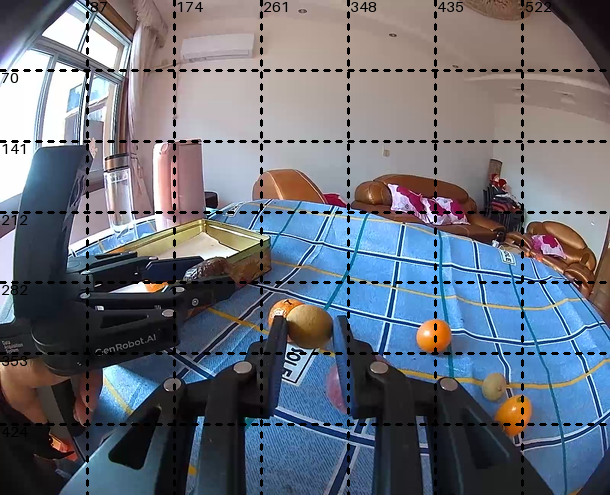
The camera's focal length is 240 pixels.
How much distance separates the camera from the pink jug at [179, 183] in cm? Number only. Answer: 43.6
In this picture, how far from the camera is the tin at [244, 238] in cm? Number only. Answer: 39.7
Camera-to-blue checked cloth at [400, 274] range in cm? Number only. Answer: 35.9
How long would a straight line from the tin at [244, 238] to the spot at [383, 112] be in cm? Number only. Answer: 290.7
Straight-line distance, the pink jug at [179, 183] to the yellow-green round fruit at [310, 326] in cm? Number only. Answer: 47.0
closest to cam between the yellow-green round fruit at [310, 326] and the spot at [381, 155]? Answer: yellow-green round fruit at [310, 326]
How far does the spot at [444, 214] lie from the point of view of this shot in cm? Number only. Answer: 232.0
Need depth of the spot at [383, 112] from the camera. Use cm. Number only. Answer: 239.2
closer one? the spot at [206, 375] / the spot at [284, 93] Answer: spot at [206, 375]
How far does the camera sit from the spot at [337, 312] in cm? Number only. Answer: 27.7
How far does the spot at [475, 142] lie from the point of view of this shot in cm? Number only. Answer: 281.2
